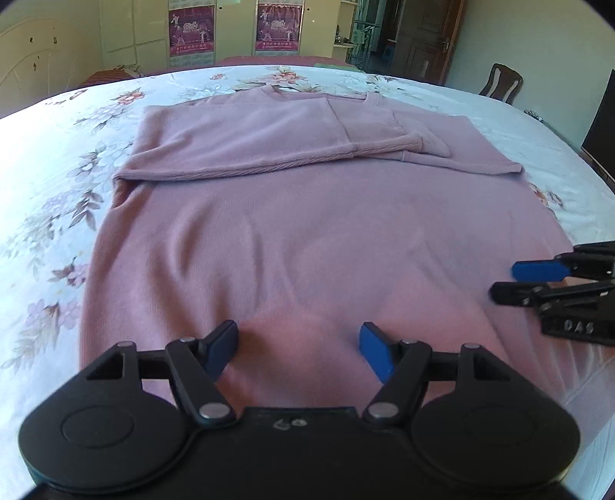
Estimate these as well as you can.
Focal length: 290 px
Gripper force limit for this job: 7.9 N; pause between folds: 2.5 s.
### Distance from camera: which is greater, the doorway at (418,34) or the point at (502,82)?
doorway

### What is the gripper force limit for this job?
7.9 N

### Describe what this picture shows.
A pink garment or cloth lies partly folded on a pale floral-patterned surface, with black gripper parts at the bottom and right edges and a room behind.

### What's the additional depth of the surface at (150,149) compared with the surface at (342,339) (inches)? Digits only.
4.4

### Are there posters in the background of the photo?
Yes, two posters can be seen in the background.

